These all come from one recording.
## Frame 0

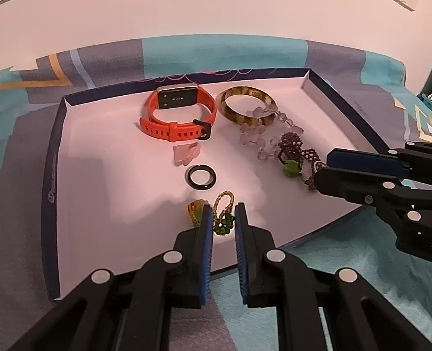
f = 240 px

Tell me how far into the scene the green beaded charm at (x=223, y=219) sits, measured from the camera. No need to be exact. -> ~130 mm
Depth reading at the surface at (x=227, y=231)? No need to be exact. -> ~131 mm
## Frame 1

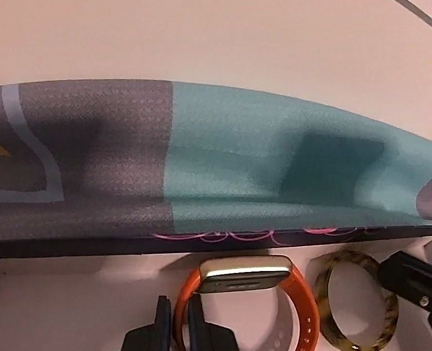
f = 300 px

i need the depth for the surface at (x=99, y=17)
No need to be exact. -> ~125 mm
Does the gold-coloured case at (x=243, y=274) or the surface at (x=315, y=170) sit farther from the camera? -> the surface at (x=315, y=170)
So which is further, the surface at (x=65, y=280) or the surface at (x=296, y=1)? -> the surface at (x=296, y=1)
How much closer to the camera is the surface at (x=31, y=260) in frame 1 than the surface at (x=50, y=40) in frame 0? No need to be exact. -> 98 mm
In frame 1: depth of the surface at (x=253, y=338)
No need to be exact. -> ~122 mm
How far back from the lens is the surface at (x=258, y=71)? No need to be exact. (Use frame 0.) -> ~250 mm
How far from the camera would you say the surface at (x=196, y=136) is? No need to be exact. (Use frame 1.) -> ~167 mm
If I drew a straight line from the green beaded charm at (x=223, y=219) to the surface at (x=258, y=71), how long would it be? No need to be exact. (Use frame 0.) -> ~192 mm
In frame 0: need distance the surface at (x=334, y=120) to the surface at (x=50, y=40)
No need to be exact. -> ~370 mm
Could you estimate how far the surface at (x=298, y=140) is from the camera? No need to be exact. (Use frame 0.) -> ~202 mm
